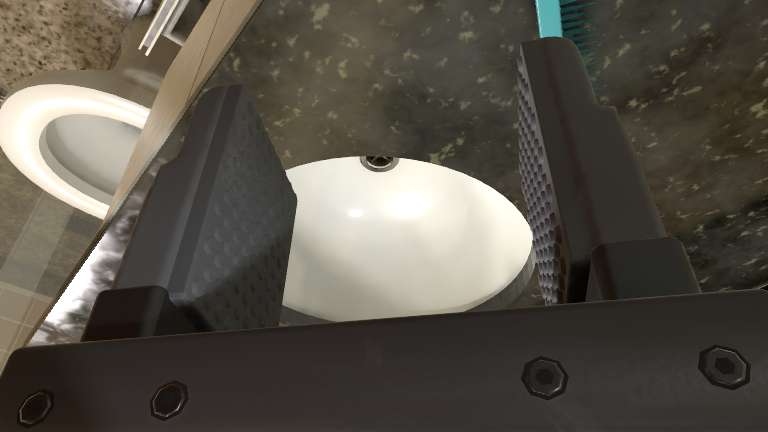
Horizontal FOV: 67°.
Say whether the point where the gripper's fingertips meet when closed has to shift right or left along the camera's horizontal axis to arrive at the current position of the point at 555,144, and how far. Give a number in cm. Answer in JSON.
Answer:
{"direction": "right", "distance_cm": 2.5}

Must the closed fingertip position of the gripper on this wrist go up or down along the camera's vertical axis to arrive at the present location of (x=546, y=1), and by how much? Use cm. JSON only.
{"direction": "up", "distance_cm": 9.3}

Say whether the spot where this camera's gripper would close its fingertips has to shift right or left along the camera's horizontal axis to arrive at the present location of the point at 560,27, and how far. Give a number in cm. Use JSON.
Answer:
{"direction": "right", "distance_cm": 9.4}

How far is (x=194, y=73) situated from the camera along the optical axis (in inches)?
25.36

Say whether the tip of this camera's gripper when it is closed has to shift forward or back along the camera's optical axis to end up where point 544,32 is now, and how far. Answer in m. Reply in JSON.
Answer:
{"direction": "forward", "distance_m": 0.185}

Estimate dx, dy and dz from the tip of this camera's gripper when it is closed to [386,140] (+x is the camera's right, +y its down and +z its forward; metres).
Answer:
(0.000, -0.031, 0.255)

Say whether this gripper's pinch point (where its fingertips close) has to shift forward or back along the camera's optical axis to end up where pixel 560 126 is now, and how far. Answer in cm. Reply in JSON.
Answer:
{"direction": "back", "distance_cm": 3.6}

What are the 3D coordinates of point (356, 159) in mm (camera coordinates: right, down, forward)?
(-28, -58, 592)

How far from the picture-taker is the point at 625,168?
85 millimetres

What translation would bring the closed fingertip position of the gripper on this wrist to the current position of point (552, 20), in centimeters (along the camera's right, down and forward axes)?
(8.8, -8.6, 18.0)

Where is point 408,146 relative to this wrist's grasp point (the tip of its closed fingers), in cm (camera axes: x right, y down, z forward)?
(1.4, -2.8, 25.9)

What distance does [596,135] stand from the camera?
0.297 feet

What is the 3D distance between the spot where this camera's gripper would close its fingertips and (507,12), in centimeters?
21.2

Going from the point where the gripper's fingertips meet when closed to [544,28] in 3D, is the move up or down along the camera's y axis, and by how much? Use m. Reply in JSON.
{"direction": "up", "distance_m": 0.083}

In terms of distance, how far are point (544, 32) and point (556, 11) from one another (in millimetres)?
13

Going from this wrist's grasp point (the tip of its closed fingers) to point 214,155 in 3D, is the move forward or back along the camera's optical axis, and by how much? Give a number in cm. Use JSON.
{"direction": "back", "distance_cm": 2.4}

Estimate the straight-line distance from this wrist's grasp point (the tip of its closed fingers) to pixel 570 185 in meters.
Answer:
0.053

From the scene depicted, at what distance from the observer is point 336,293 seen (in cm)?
63.2

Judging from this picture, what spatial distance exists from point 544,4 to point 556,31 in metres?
0.019
